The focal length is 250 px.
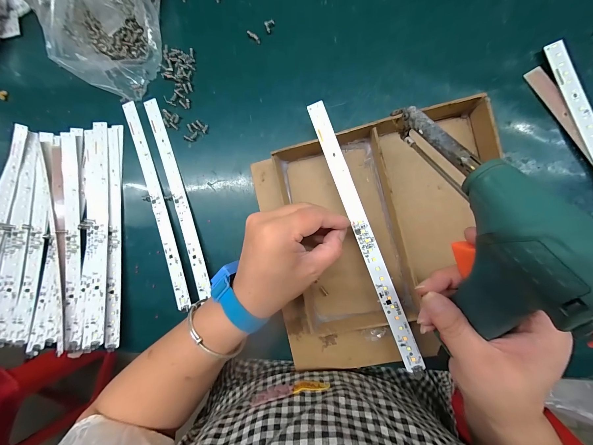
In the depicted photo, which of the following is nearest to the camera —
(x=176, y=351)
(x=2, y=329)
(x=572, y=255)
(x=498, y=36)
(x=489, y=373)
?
(x=572, y=255)

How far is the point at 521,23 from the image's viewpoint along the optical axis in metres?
0.274

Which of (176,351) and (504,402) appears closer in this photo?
(504,402)

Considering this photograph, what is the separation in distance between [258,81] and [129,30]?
0.632 feet

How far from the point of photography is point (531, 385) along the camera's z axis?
0.162 metres

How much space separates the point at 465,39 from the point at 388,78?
0.295 feet

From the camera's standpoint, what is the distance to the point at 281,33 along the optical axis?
12.43 inches

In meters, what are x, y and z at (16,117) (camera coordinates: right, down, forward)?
(-0.401, -0.151, 0.362)

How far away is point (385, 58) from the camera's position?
0.970 ft

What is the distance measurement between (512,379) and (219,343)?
0.217m

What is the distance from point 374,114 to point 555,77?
185mm

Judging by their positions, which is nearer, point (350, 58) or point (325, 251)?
point (325, 251)

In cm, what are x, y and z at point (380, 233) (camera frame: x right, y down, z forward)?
(9.5, 1.3, 28.7)

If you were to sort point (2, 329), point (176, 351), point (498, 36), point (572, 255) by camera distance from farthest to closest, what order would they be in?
point (2, 329) → point (498, 36) → point (176, 351) → point (572, 255)

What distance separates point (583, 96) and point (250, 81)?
1.182 ft

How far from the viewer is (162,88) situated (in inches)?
13.26

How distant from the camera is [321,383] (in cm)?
24.0

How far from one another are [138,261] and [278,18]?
1.181 feet

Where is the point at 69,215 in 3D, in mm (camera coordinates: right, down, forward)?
(-305, -9, 340)

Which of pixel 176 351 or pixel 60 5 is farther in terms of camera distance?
pixel 60 5

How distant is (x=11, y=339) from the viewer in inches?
13.21

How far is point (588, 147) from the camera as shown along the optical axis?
25.7 centimetres

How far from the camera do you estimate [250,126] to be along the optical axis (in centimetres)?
31.8
